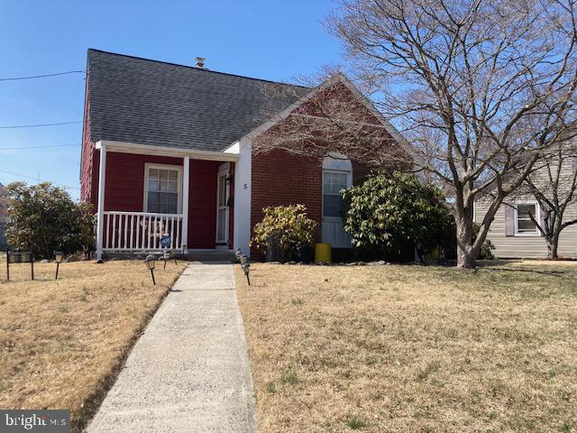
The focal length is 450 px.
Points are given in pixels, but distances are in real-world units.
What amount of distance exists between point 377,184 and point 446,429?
30.2 ft

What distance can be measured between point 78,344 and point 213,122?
1025cm

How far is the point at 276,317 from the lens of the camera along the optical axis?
5.30 metres

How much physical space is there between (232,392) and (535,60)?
8.57 m

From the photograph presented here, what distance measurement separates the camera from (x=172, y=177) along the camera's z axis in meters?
13.0

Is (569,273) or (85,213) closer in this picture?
(569,273)

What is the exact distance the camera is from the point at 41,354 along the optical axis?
401cm

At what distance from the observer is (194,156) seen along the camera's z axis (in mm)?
11633

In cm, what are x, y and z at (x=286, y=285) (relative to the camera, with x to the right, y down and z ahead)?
(-4, 113, 738)

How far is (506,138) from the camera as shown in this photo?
8.78 metres

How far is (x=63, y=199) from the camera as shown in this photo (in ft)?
37.6

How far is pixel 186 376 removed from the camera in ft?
12.0

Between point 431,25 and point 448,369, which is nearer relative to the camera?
point 448,369

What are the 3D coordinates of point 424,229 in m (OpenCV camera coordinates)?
(3.31, 0.32, 11.03)

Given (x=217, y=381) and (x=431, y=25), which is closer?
(x=217, y=381)

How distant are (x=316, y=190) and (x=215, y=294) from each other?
656 centimetres

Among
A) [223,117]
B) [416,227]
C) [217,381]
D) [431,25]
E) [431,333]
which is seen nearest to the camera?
[217,381]

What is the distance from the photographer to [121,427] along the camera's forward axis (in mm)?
2867

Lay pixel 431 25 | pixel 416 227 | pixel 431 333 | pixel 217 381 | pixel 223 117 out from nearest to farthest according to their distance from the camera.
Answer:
1. pixel 217 381
2. pixel 431 333
3. pixel 431 25
4. pixel 416 227
5. pixel 223 117

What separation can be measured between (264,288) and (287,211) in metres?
4.06

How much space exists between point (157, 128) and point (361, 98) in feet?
18.7

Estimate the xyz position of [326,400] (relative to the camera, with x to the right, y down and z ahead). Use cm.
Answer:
(27, 131, 321)

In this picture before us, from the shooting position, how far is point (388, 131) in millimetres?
11359
